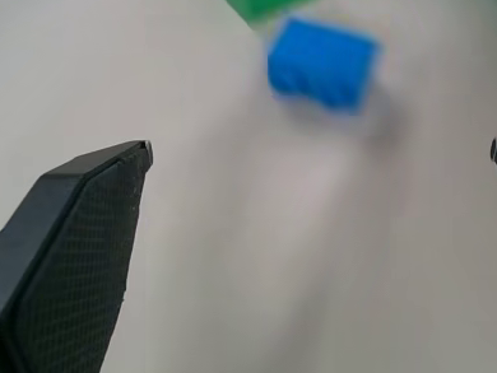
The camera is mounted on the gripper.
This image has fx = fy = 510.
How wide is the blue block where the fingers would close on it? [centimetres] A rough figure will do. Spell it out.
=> three centimetres
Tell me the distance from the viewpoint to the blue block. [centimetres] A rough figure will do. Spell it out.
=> sixteen centimetres
